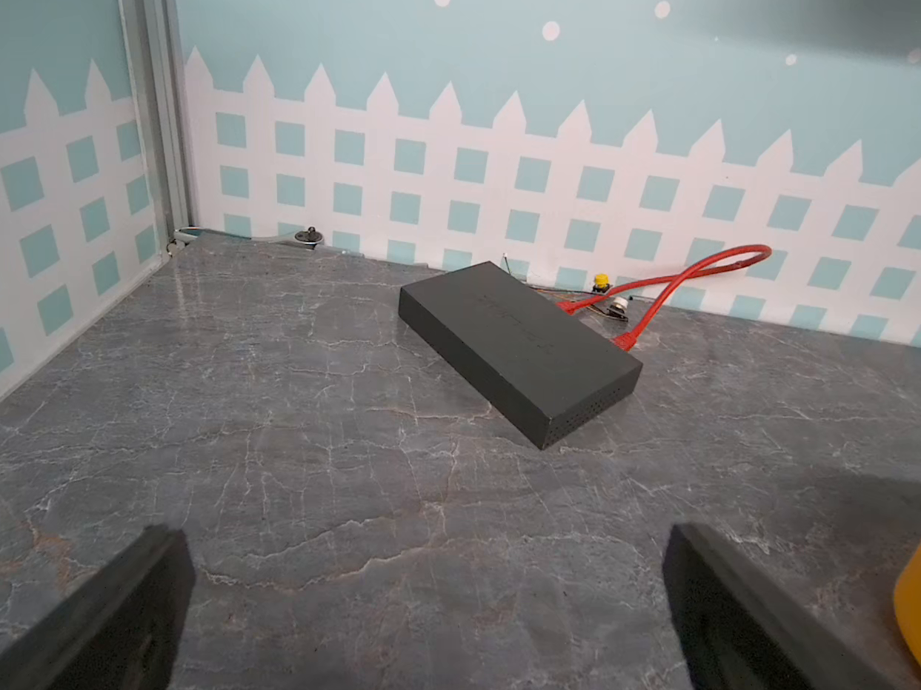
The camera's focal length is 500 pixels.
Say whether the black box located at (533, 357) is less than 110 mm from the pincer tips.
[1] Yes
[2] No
[2]

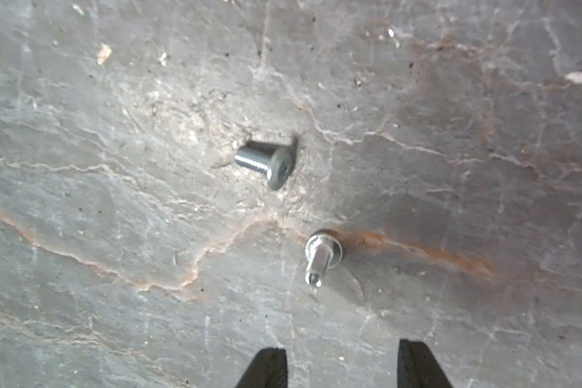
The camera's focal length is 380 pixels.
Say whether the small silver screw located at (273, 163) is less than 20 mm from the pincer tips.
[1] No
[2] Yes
[1]

